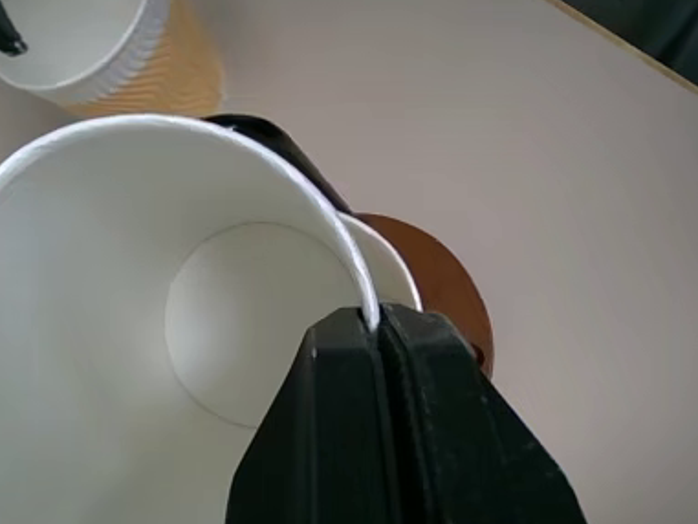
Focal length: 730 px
### Guess how far pixel x=79, y=508 is from the lens. (in centimeters)
11.5 centimetres

### Find out if pixel x=116, y=37 is farther than 10 centimetres from the camera
Yep

### Please tell me the depth of pixel x=0, y=345 as seen from the camera. (in centimeters)
11.2 centimetres

### 12 centimetres — is pixel x=464, y=279 closer than that to the camera?
Nope

### Which is closer: pixel x=112, y=251, pixel x=479, y=253?
Pixel x=112, y=251

### Find out if pixel x=420, y=68 is farther than 13 centimetres from the camera
Yep

